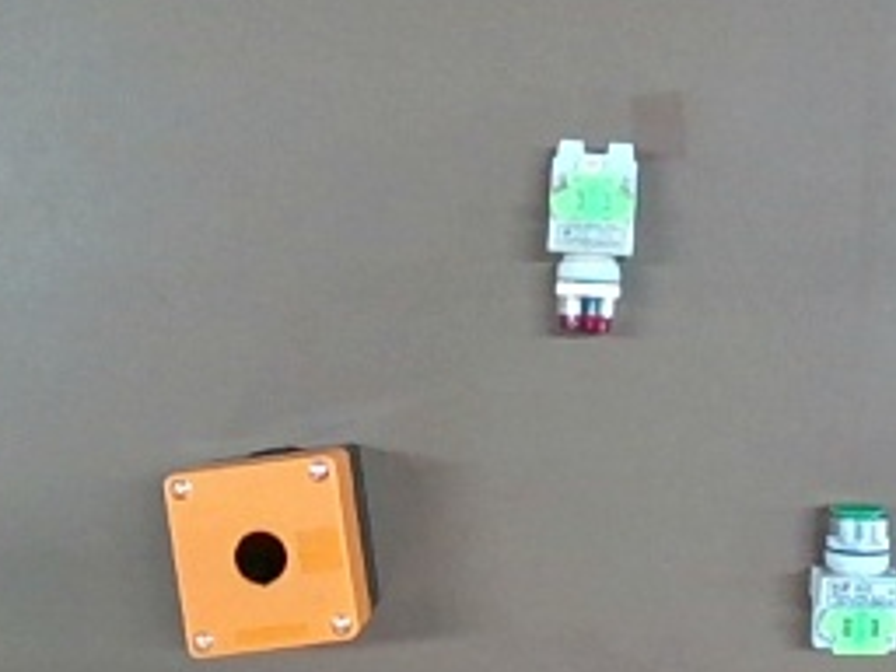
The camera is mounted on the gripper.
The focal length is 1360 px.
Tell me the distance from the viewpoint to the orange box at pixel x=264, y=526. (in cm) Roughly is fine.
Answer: 56 cm.
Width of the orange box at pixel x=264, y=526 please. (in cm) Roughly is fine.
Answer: 8 cm.
